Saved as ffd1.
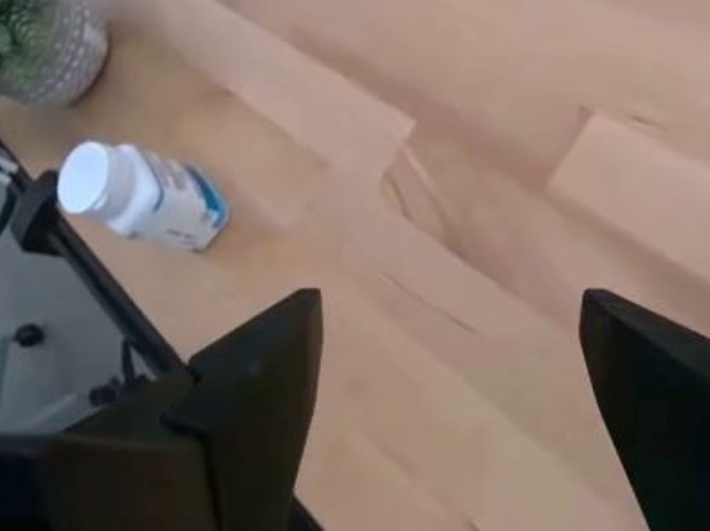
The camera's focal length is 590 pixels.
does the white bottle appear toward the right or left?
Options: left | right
left
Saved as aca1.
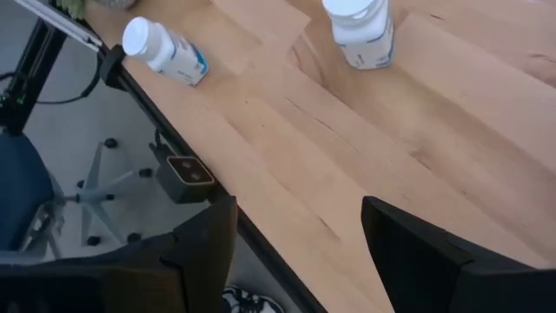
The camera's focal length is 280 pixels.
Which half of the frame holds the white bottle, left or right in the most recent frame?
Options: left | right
left
